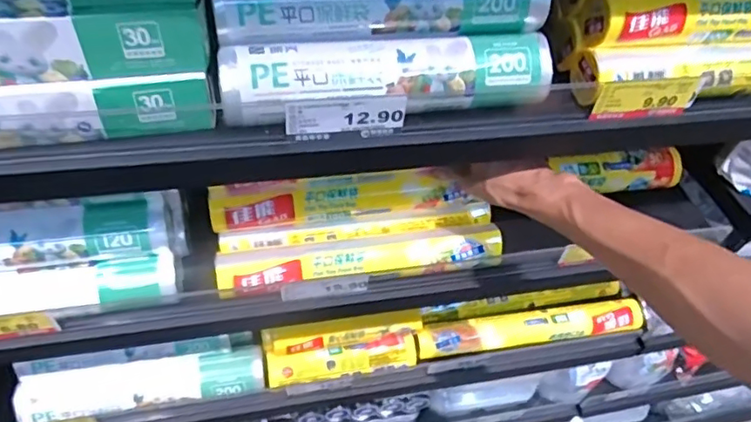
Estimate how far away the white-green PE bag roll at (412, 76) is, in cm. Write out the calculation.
Opposite edges: (220, 87), (552, 68)
Actual size ≈ 25.3 cm
Size in the image = √((552 - 220)² + (87 - 68)²) = 333 px
Focal length ≈ 560 px
Distance from the camera = focal length × actual size / size in the image = 560 × 25.3 / 333 = 42.5 cm
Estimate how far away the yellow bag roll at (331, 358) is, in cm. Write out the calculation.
Opposite edges: (265, 371), (416, 346)
Actual size ≈ 20.9 cm
Size in the image = √((416 - 265)² + (371 - 346)²) = 153 px
Distance from the camera = focal length × actual size / size in the image = 560 × 20.9 / 153 = 76.5 cm
